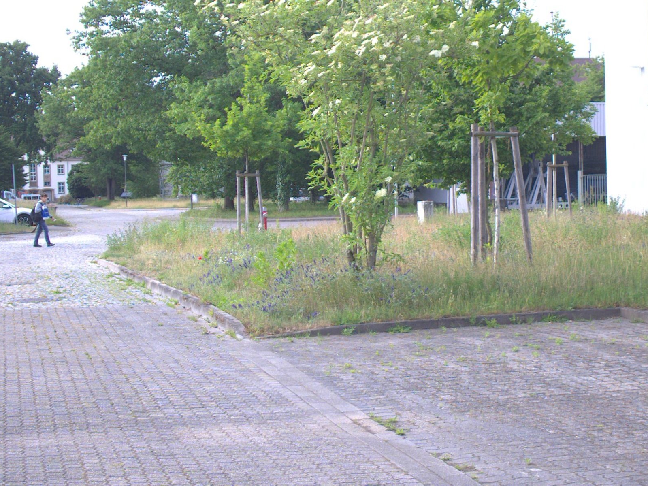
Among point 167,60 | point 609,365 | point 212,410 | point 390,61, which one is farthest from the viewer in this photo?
point 167,60

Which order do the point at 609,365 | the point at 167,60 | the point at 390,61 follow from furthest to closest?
the point at 167,60
the point at 390,61
the point at 609,365

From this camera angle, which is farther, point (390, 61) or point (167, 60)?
point (167, 60)

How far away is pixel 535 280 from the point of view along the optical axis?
1615cm

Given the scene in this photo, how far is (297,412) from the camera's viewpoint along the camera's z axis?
34.3 feet

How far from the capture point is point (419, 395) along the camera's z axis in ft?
36.3

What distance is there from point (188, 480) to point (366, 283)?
8153 millimetres

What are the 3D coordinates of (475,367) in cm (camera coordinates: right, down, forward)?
(135, 110, 1236)

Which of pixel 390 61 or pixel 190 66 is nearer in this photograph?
pixel 390 61

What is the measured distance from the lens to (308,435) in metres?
9.52

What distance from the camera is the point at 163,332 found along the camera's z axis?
52.3 feet

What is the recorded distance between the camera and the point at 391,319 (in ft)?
49.6

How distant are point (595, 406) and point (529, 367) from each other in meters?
1.90

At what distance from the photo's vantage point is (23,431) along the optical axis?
978 cm

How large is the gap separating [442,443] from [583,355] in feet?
13.2

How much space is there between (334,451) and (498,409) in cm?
176

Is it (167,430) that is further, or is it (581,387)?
(581,387)

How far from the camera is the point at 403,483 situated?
7970 mm

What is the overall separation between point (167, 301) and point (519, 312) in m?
6.68

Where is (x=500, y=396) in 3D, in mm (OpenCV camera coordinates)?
(1378, 1189, 10854)

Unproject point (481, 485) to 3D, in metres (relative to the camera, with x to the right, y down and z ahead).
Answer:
(0.88, 1.35, 7.79)

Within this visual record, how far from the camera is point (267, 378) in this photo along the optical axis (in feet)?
39.7

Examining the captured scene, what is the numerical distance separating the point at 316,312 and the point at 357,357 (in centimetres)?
233
